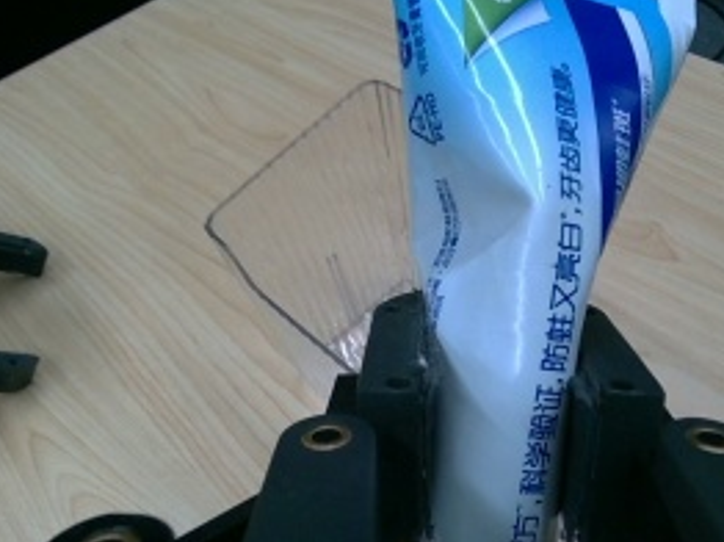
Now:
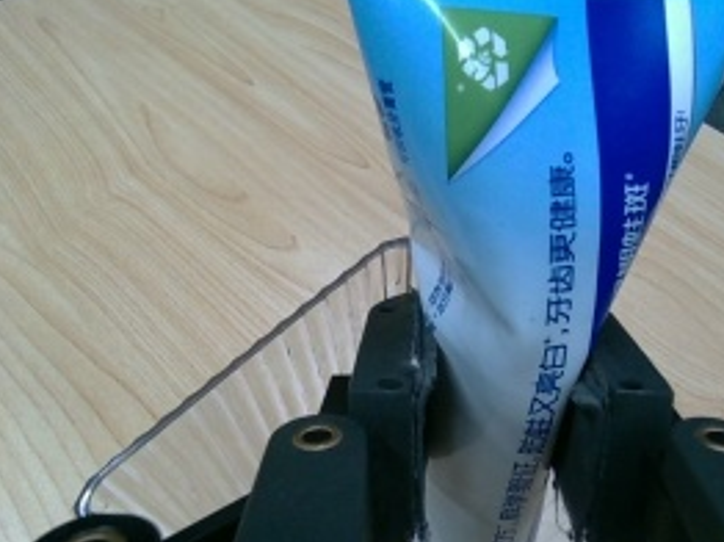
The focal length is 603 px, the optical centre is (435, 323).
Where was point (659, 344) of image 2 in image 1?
hidden
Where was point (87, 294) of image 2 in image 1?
[182, 211]
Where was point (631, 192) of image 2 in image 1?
moved
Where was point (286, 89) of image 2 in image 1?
[308, 61]
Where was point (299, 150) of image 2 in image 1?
[322, 100]
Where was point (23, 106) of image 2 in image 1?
[120, 100]
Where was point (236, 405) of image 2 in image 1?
[284, 184]
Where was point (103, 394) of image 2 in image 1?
[202, 268]
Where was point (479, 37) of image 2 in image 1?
out of view
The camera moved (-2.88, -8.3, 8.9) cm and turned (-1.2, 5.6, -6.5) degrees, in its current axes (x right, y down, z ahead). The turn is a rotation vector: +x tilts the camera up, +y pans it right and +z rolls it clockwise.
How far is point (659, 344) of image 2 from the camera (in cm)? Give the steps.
In image 1: hidden, so can't triangulate
Depth ≈ 26.8 cm
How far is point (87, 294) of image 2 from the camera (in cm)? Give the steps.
In image 1: (182, 211)
Lens distortion: small
With the camera's turn undone = (182, 211) rotated by (1.2, -5.6, 6.5) degrees = (124, 159)
Shift in y = 159 - 294 = -135 px
Pixels from centre = 159 - 323 = -164 px
Depth = (focal length * move down - pixels from centre * move ahead) / shift = (603 * (-8.3) - (-164) * 8.9) / (-135) = (-5004.9 - (-1459.6)) / (-135) = -3545.3 / (-135) = 26.3 cm
